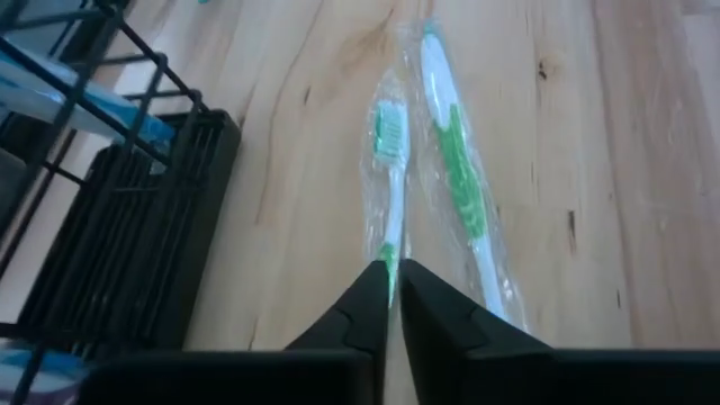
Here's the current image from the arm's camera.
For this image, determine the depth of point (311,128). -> 0.188m.
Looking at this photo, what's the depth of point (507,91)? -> 0.168m.
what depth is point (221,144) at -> 0.180m.
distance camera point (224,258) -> 0.169m.
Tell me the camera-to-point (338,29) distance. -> 0.215m.
